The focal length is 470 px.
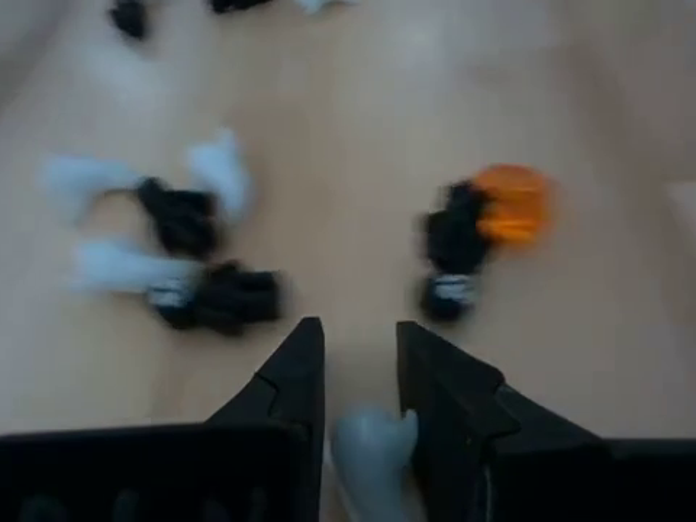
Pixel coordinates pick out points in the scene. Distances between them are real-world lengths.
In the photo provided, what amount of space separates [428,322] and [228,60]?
0.527 feet

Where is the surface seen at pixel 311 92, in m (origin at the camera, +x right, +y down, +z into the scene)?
(-0.015, -0.067, 0.187)

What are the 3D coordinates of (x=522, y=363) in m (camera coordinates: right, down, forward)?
(0.040, 0.024, 0.109)

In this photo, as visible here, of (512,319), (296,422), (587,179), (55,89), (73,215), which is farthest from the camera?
(55,89)

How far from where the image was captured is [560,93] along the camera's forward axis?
16.6 cm

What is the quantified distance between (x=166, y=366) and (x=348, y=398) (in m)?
0.050

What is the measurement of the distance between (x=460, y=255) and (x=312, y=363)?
2.03 inches

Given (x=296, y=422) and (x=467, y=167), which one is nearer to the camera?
(x=296, y=422)

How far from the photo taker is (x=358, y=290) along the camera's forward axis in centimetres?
12.7

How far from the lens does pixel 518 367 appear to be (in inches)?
4.28

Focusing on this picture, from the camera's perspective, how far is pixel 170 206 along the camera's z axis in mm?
142

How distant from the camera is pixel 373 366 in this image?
0.369 ft

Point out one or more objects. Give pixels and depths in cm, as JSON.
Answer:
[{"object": "pale trinket", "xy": [373, 450], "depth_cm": 9.0}]

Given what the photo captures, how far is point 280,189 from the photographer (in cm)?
15.6

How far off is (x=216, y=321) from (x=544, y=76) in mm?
146

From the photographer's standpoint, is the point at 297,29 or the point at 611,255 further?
the point at 297,29

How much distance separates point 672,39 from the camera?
17.6cm

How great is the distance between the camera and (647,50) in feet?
0.573
